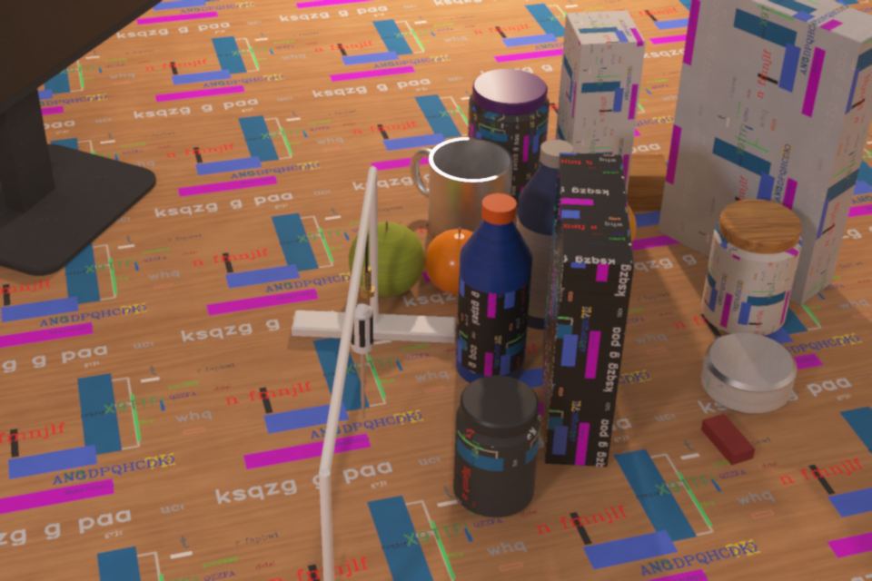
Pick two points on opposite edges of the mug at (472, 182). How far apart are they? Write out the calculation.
Physical span ≈ 9.7 cm
Opposite edges: (426, 197), (511, 170)
Span in the image = √((511 - 426)² + (197 - 170)²) = 89 px
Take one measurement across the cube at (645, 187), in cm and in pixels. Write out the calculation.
Physical span ≈ 6.5 cm
Opposite edges: (643, 211), (650, 154)
Span in the image = √((650 - 643)² + (211 - 154)²) = 57 px
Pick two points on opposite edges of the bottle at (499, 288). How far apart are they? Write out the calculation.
Physical span ≈ 6.4 cm
Opposite edges: (459, 287), (530, 289)
Span in the image = √((530 - 459)² + (289 - 287)²) = 71 px
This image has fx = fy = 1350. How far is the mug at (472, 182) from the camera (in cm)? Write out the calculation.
Distance from the camera = focal length × physical span / span in the image = 1350 × 9.7 / 89 = 147.1 cm
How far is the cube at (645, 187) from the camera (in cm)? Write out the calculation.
Distance from the camera = focal length × physical span / span in the image = 1350 × 6.5 / 57 = 153.9 cm
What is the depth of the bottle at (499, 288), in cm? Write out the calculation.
Distance from the camera = focal length × physical span / span in the image = 1350 × 6.4 / 71 = 121.7 cm
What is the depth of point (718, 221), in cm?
141.7
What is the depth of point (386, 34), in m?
1.862
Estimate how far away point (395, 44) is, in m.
1.836
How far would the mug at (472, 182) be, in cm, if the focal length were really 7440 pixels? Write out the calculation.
Distance from the camera = focal length × physical span / span in the image = 7440 × 9.7 / 89 = 810.9 cm
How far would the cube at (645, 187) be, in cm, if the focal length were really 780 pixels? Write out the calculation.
Distance from the camera = focal length × physical span / span in the image = 780 × 6.5 / 57 = 88.9 cm
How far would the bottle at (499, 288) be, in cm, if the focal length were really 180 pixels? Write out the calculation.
Distance from the camera = focal length × physical span / span in the image = 180 × 6.4 / 71 = 16.2 cm
